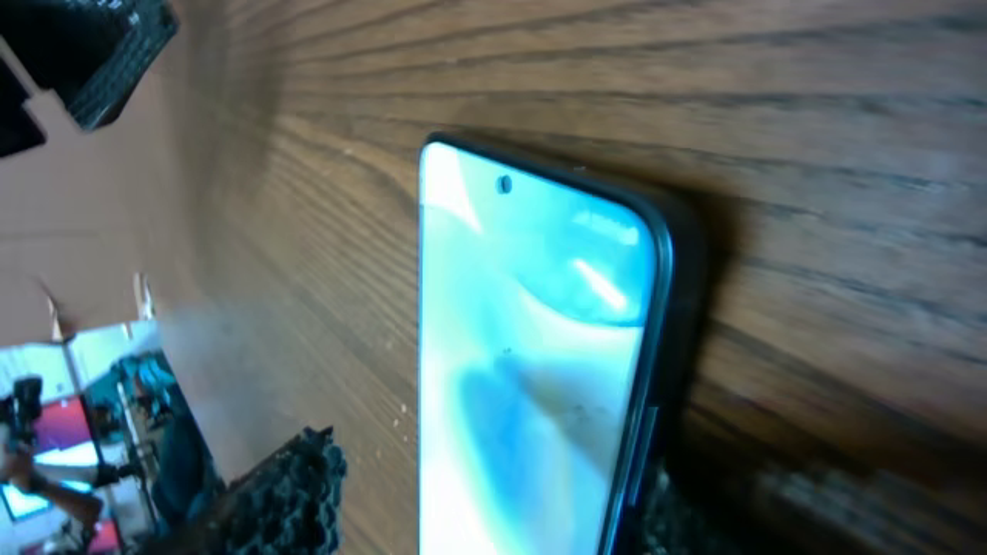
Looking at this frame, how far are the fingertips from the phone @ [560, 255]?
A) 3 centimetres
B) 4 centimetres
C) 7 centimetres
B) 4 centimetres

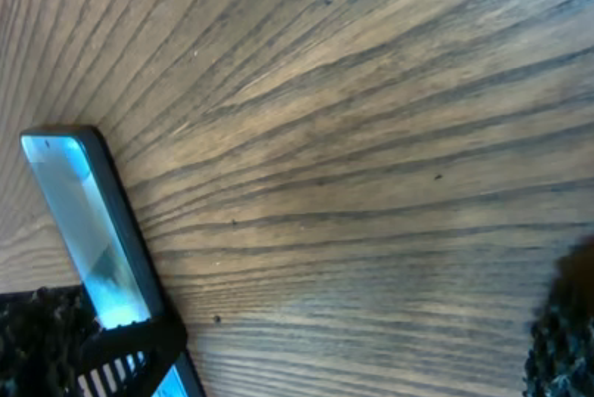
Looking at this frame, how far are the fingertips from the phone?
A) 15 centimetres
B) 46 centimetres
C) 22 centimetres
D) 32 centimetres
A) 15 centimetres

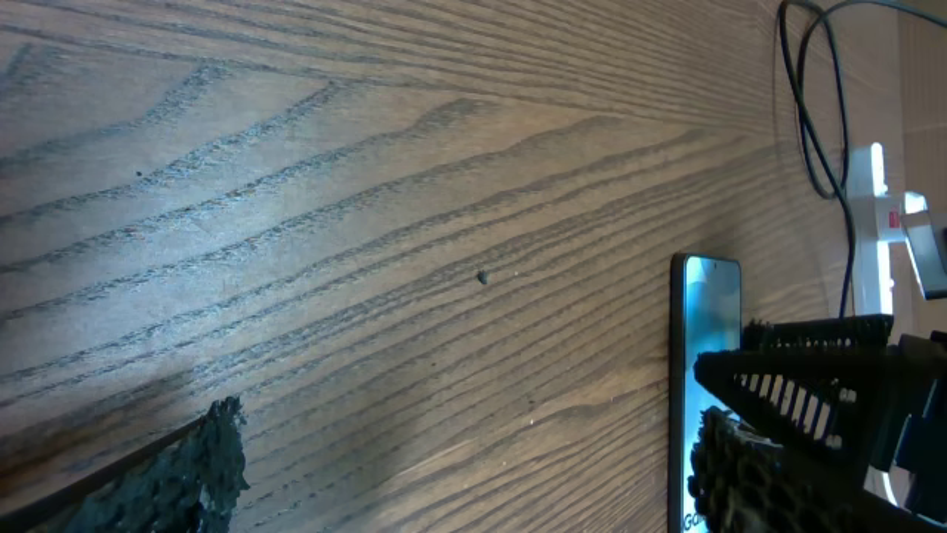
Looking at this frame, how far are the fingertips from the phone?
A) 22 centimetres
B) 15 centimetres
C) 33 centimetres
A) 22 centimetres

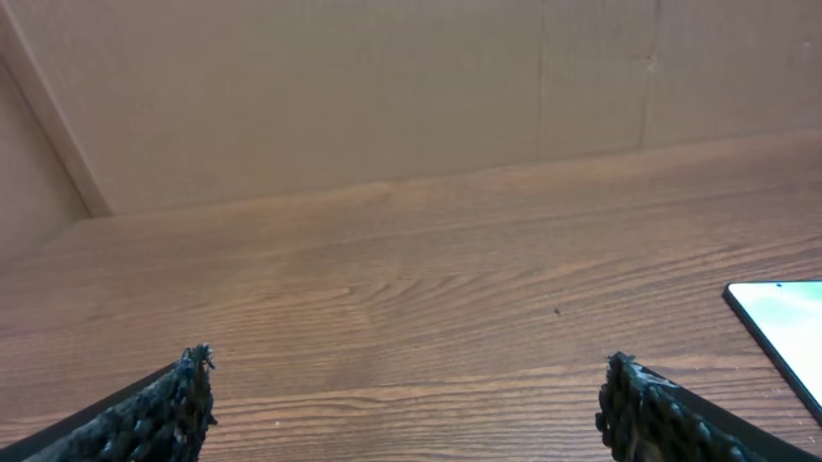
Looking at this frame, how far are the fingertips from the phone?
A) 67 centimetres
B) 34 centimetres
B) 34 centimetres

